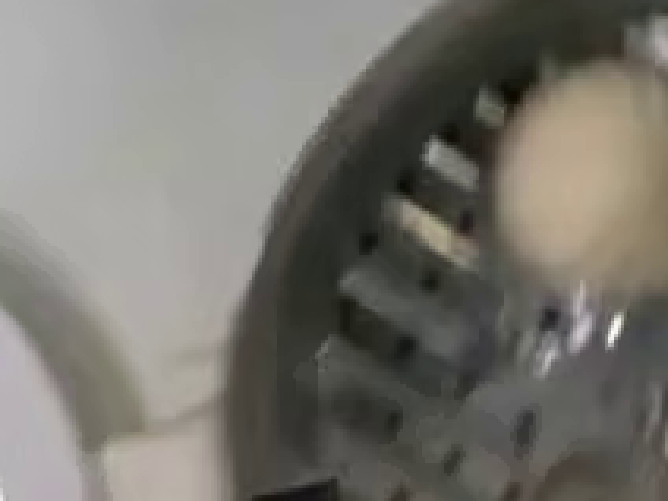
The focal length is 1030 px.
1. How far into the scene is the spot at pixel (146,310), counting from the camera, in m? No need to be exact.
Around 0.49 meters.
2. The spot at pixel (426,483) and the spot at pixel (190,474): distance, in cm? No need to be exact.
Around 18 centimeters.
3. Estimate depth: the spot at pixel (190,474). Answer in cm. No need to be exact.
Around 49 centimeters.
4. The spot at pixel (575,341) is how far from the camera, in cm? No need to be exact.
Around 34 centimeters.
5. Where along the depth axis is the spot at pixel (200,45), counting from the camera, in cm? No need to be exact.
Around 49 centimeters.
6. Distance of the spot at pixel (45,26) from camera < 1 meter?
Yep.
